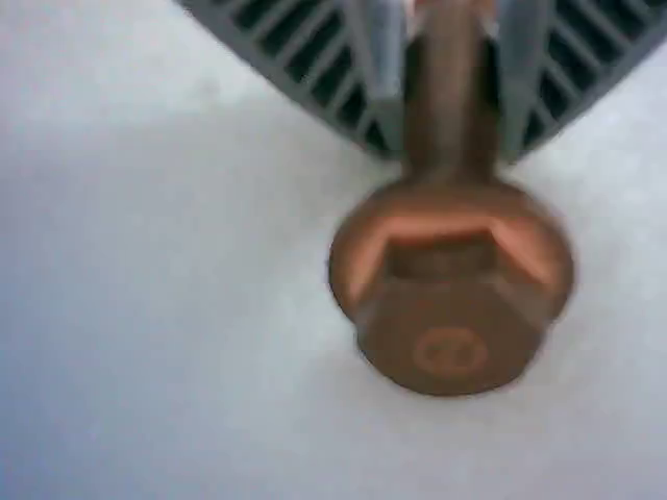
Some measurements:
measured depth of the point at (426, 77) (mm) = 74
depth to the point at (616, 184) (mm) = 85
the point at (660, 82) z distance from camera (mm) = 73
